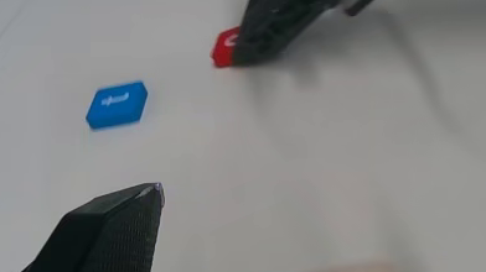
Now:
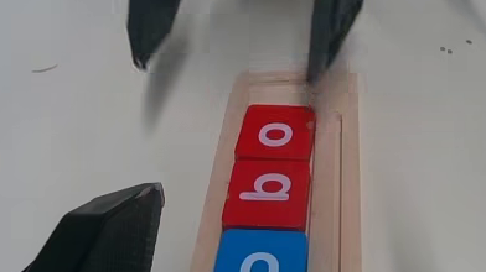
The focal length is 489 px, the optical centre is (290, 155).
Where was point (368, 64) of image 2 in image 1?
[409, 240]
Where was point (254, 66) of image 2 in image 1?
[264, 254]
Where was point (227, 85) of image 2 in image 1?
out of view
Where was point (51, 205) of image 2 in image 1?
out of view
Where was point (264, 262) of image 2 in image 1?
out of view
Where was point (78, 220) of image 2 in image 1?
on the gripper
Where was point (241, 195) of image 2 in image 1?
out of view
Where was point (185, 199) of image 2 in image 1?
out of view
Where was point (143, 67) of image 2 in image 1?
out of view
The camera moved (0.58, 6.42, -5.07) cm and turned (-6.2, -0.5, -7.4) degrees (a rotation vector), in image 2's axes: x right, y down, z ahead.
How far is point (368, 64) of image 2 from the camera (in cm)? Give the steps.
Same point in image 1: (409, 240)
Lens distortion: small
Without the rotation = (409, 240) rotated by (6.2, 0.5, 7.4) degrees = (403, 201)
Disparity in y = 201 - 64 = 137 px
Pixels from centre = 201 - 155 = 46 px
Depth = (focal length × move down - pixels from centre × move ahead) / disparity = (489 × 6.42 - 46 × (-5.07)) / 137 = (3139.38 - (-233.22)) / 137 = 3372.6 / 137 = 24.6 cm
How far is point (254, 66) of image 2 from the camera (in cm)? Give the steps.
Same point in image 1: (264, 254)
Lens distortion: small
Without the rotation = (264, 254) rotated by (6.2, 0.5, 7.4) degrees = (260, 196)
Disparity in y = 196 - 66 = 130 px
Pixels from centre = 196 - 155 = 41 px
Depth = (focal length × move down - pixels from centre × move ahead) / disparity = (489 × 6.42 - 41 × (-5.07)) / 130 = (3139.38 - (-207.87)) / 130 = 3347.25 / 130 = 25.7 cm
